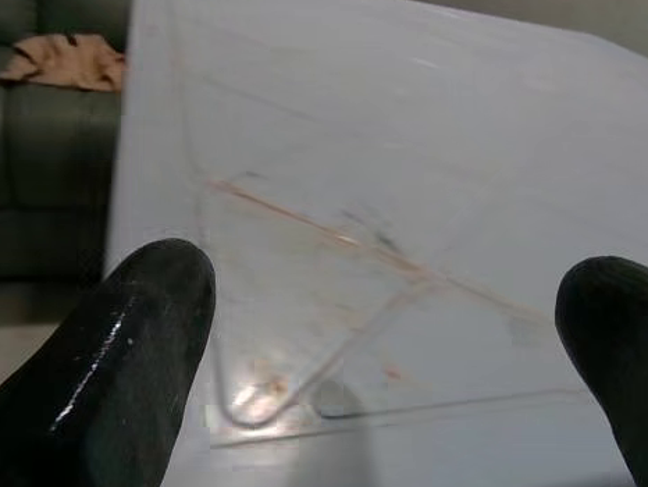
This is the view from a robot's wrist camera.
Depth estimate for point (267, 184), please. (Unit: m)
about 0.275 m

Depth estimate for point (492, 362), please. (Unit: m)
about 0.197 m

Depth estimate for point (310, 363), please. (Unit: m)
about 0.183 m

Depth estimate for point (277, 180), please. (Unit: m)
about 0.279 m

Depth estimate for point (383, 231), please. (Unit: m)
about 0.257 m

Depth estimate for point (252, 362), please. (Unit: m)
about 0.178 m

